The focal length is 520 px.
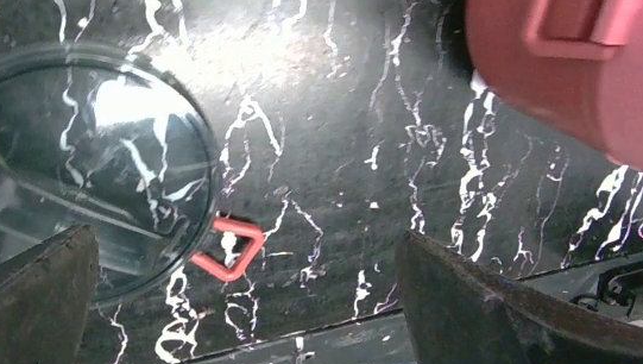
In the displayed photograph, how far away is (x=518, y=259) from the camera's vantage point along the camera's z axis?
0.434m

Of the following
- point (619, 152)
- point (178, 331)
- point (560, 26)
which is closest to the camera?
point (560, 26)

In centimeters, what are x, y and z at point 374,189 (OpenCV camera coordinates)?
(3.3, 0.5, 33.6)

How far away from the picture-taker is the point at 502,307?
0.092 metres

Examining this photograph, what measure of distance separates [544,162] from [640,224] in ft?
0.508

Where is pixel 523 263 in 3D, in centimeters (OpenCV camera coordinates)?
(16.1, 6.6, 44.0)

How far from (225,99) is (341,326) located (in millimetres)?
206

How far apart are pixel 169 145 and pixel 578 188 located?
0.319 m

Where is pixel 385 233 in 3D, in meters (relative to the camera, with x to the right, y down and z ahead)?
(0.042, 0.035, 0.358)

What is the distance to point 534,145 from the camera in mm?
378

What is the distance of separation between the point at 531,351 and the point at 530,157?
32.4cm

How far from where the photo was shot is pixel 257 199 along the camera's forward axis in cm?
30.0

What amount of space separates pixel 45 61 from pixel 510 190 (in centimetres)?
31.7

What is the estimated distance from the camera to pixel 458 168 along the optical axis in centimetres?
35.7

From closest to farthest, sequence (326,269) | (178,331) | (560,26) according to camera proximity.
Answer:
1. (560,26)
2. (178,331)
3. (326,269)

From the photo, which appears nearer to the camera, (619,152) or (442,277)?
(442,277)

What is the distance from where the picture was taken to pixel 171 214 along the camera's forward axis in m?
0.279

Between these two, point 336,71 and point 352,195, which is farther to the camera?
point 352,195

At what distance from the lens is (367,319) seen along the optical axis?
0.396m

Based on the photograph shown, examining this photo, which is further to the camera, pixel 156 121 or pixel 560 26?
pixel 156 121

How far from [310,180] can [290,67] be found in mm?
72

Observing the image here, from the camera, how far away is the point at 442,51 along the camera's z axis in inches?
12.11

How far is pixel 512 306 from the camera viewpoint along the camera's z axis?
9.3 cm
